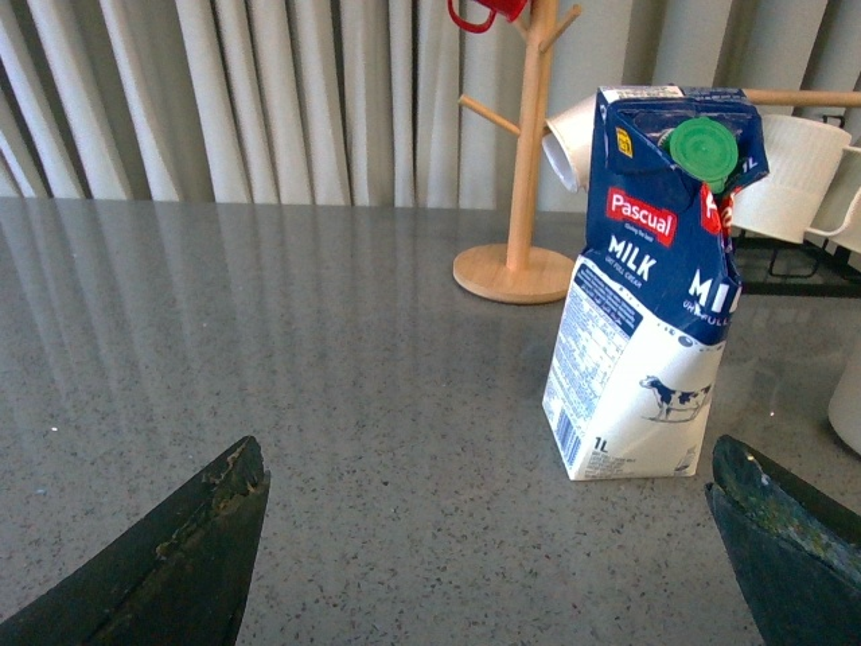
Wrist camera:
Moving straight along its axis, the tool tip reaches the level of the milk carton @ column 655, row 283 after 15 cm.
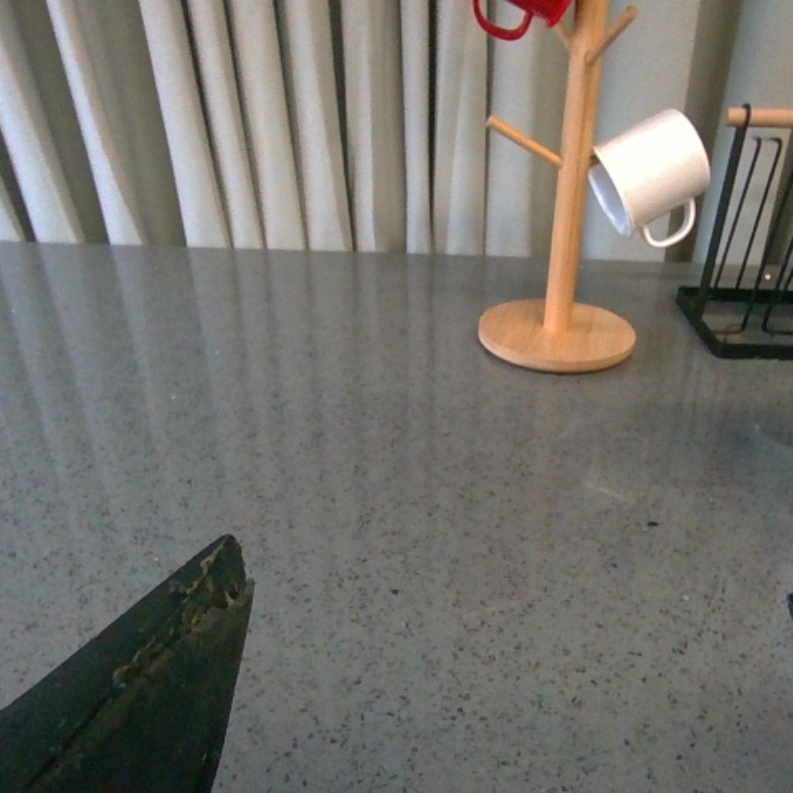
Moving straight along its axis, the tool tip reaches the level of the small white cup @ column 651, row 172 after 40 cm.
